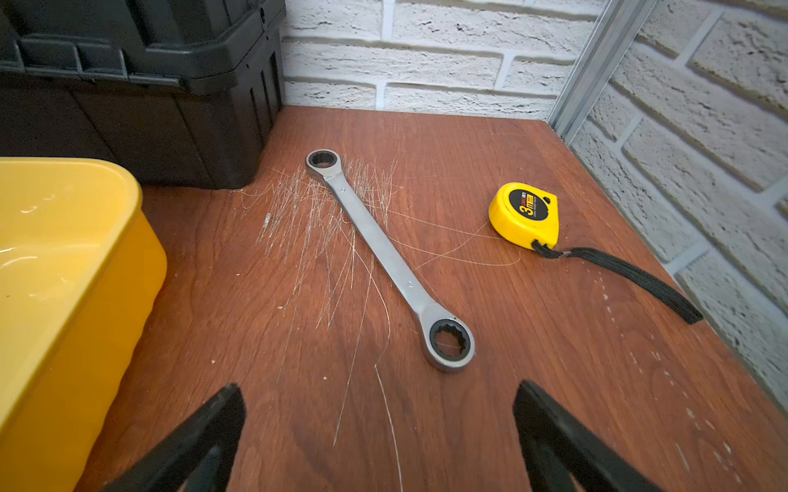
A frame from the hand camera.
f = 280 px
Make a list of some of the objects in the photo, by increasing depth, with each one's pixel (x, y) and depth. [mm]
1. silver ratchet wrench: [434, 319]; 185 mm
2. black plastic toolbox: [187, 92]; 191 mm
3. yellow tape measure: [522, 213]; 240 mm

